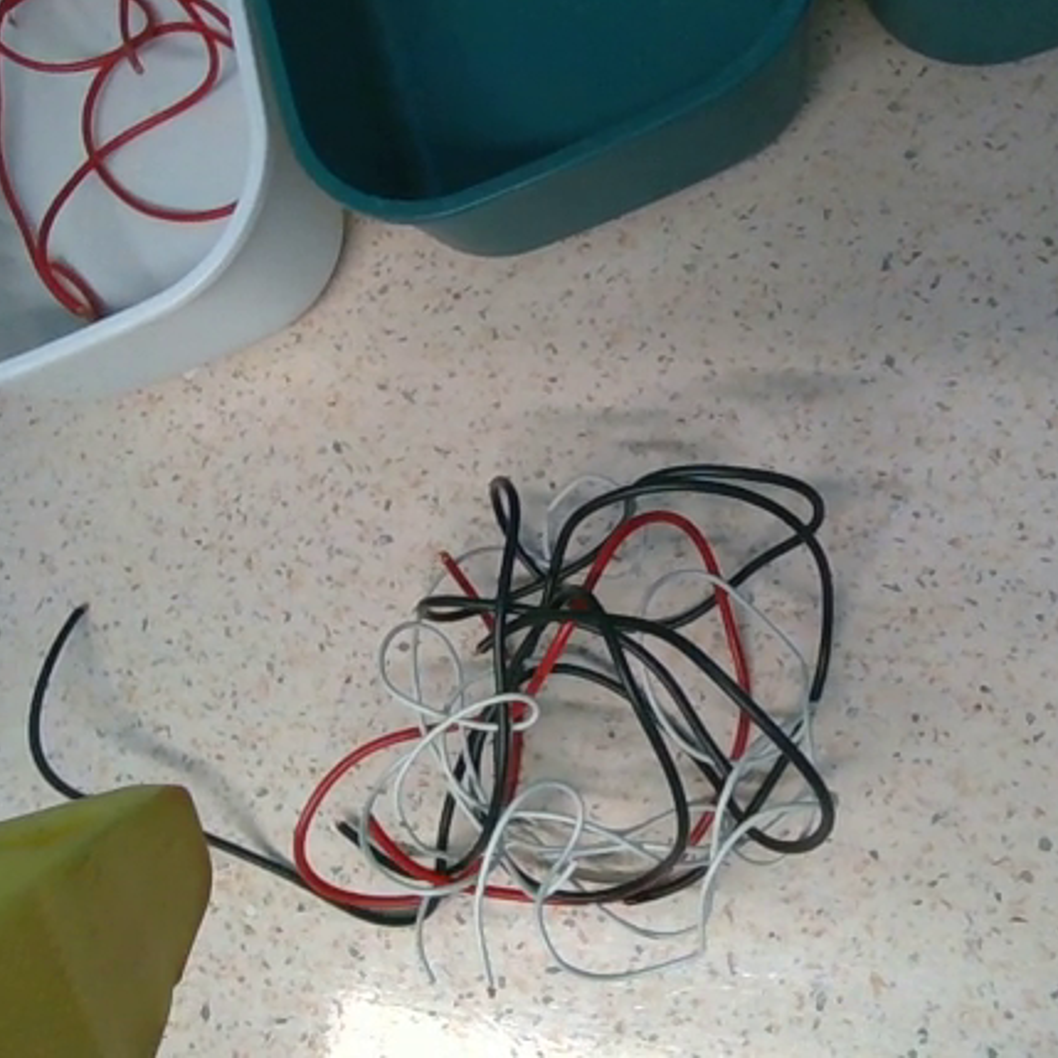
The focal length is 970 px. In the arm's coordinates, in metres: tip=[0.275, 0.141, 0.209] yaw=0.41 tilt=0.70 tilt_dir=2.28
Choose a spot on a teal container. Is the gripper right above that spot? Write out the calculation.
Teal container: at (514, 57)
Going straight down, the gripper lands at: (842, 725)
Gap right in the image: about -0.104 m
Gap up in the image: about 0.228 m
Image right, in the arm's axes = (cos(yaw), sin(yaw)) = (cos(0.41), sin(0.41)) = (0.917, 0.399)
Image up, in the arm's axes = (-sin(yaw), cos(yaw)) = (-0.399, 0.917)
Move = gap right * image right + gap up * image up = -0.104 * (0.917, 0.399) + 0.228 * (-0.399, 0.917) = (-0.186, 0.168) m
Target = tip + move = (0.275, 0.141) + (-0.186, 0.168) = (0.089, 0.309) m
Length of the move = sqrt((-0.186)^2 + 0.168^2) = 0.251 m
Lined up (within 0.02 m)? 0.251 >= 0.02, so no
